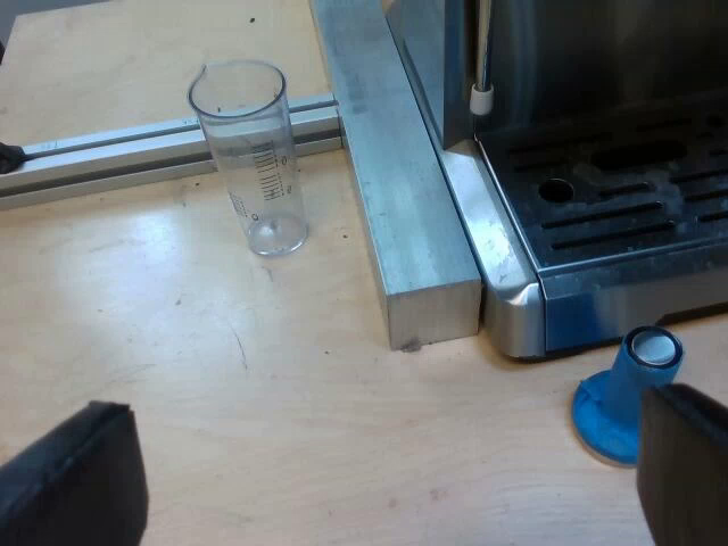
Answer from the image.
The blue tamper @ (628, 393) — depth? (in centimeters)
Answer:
31.6
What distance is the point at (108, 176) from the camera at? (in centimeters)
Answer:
49.7
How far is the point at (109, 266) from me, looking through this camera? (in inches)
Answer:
17.9
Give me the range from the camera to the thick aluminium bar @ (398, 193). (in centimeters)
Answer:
40.4
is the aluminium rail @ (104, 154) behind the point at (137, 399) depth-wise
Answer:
Yep
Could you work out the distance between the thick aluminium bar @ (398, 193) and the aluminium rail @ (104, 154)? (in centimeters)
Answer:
21.9
